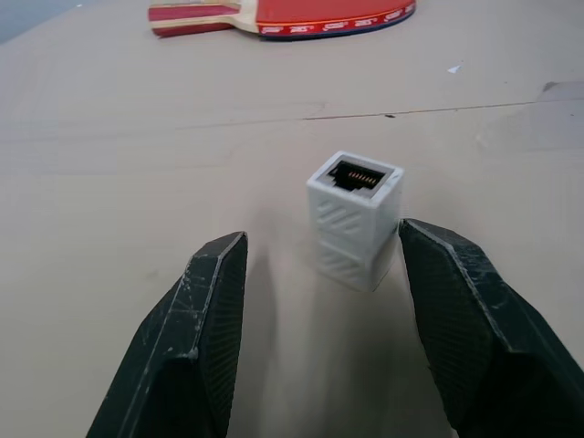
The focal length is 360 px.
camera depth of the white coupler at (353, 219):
9.0 cm
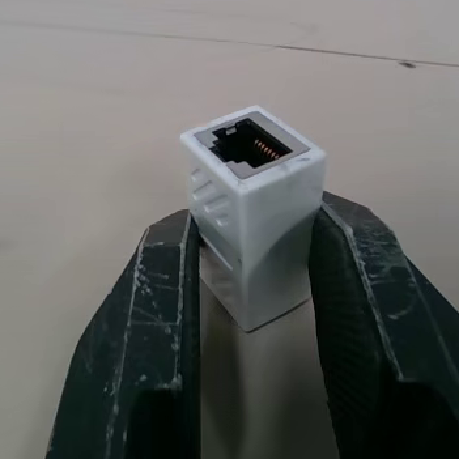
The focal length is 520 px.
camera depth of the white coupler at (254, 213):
8.1 cm
